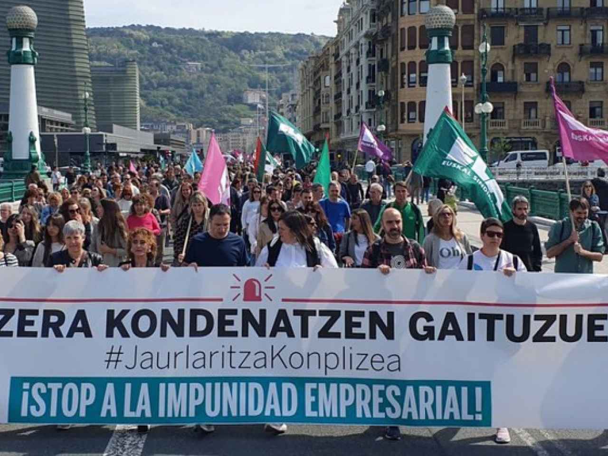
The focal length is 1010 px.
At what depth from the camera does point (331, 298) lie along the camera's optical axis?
6.97 metres

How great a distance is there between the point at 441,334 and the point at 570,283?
37.5 inches

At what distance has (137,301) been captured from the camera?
6966 millimetres

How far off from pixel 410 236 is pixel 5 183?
29975 mm

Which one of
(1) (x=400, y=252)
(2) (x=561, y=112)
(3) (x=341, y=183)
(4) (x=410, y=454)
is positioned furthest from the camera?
(3) (x=341, y=183)

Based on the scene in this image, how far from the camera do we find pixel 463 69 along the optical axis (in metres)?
71.5

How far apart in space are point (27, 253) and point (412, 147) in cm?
6550

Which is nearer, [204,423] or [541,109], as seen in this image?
[204,423]

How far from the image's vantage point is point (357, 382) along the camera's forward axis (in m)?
6.83

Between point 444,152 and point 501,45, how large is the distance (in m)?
65.7

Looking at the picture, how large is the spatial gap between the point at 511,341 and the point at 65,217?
4684 millimetres

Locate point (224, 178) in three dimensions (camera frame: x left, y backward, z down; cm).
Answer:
(105, -1327, -65)

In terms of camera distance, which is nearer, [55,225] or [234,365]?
[234,365]

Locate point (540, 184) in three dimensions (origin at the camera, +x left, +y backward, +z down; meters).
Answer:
(-10.67, -45.72, -1.96)

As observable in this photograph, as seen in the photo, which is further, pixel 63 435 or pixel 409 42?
pixel 409 42

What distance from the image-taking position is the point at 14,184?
3703cm

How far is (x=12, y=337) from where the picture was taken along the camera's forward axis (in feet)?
22.6

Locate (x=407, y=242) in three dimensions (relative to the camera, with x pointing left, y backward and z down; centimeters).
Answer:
(-80, -781, 11)

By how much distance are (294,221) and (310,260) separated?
1.06 feet

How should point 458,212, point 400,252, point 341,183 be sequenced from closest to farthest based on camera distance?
point 400,252
point 341,183
point 458,212

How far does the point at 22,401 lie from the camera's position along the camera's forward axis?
678cm

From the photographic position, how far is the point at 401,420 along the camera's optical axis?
676 cm

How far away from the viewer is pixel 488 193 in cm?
954
